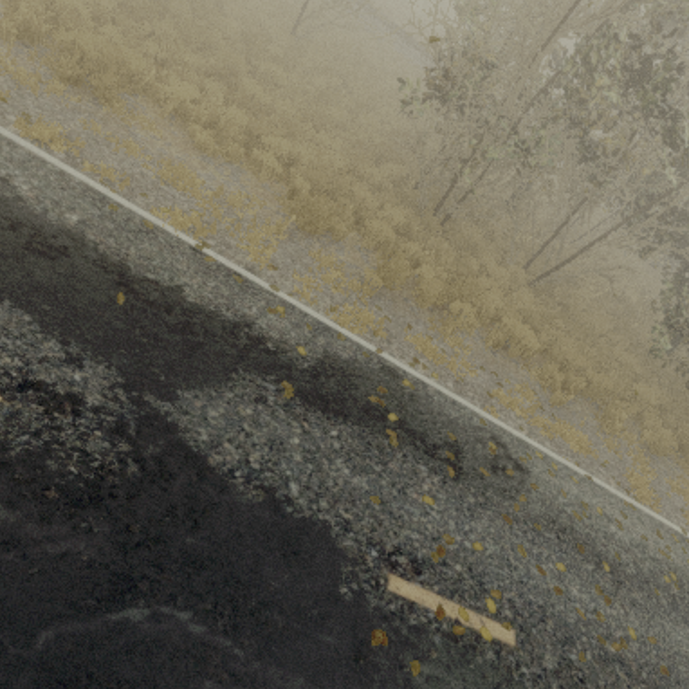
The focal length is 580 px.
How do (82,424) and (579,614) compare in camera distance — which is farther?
(579,614)

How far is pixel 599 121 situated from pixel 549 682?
32.2ft

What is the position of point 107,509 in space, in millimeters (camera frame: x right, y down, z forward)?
(-1712, 1233, 4453)

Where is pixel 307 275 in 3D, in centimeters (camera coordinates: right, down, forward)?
(-50, -103, 902)

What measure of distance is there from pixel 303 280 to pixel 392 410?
2.59 metres

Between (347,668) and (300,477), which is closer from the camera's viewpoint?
(347,668)

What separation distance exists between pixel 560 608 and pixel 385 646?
253 centimetres

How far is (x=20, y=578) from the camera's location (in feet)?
12.7

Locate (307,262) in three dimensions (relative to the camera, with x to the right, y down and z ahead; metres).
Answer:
(-0.51, -1.26, 9.30)

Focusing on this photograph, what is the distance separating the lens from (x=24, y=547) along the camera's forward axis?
4004mm

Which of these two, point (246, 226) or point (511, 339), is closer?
point (246, 226)

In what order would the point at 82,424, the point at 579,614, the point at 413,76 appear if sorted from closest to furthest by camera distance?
1. the point at 82,424
2. the point at 579,614
3. the point at 413,76

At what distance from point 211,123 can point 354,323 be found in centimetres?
500

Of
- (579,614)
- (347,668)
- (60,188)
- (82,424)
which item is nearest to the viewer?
(347,668)

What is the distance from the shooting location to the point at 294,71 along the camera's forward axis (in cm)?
1615

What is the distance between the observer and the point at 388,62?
23.4 metres

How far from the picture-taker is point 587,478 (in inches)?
342

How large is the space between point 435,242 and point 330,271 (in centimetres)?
429

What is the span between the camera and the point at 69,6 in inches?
405

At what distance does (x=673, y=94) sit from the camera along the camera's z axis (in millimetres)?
10613

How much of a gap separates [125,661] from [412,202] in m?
11.9

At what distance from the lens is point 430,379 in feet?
27.6

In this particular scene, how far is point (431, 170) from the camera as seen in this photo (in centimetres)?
1418
